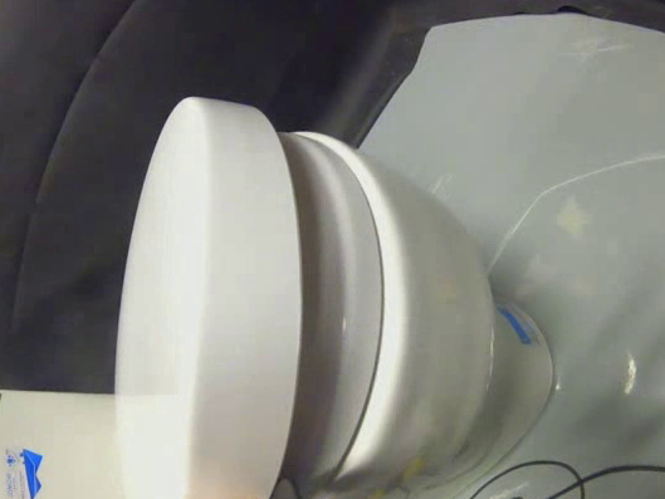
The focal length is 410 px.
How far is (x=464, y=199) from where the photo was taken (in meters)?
0.63

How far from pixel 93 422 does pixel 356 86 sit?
898mm

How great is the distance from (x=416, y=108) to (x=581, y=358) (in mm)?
606

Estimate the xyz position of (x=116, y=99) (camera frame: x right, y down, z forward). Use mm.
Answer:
(-377, -345, 646)

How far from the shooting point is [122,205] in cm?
76.2

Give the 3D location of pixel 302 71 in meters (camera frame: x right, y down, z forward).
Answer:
(-0.050, -0.443, 0.802)

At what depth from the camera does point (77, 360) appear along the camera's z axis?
87.9cm

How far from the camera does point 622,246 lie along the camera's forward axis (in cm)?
38.4

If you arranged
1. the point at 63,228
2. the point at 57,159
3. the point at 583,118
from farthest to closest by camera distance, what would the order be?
1. the point at 63,228
2. the point at 57,159
3. the point at 583,118

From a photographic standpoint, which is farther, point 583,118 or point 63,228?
point 63,228

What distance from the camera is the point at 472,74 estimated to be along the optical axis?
670mm

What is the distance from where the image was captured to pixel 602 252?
0.41 meters

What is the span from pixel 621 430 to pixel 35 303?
107.4cm

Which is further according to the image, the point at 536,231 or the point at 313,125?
the point at 313,125

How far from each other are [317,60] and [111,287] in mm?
733

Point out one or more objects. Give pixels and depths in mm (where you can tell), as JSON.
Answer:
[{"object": "white toilet lid", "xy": [211, 313]}, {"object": "grey floor", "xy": [641, 185]}, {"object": "tank", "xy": [24, 495], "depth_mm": 283}]

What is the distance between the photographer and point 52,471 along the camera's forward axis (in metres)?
0.33

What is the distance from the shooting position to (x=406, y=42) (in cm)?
83.9
